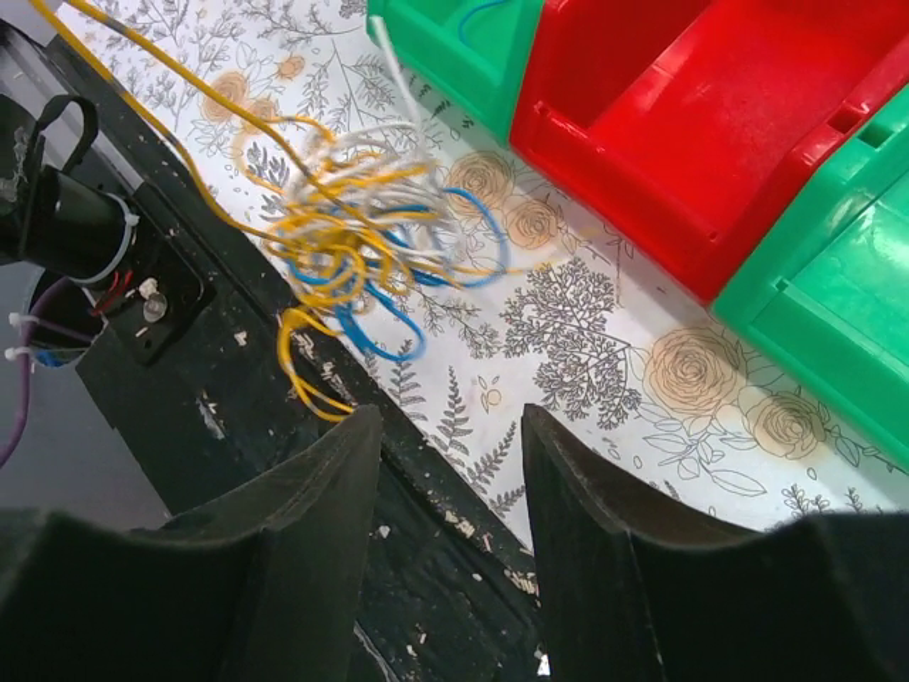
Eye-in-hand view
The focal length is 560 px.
how far the red plastic bin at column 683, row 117 from gripper fingers
(a) 37.9 cm
(b) 69.8 cm
(c) 20.6 cm
c
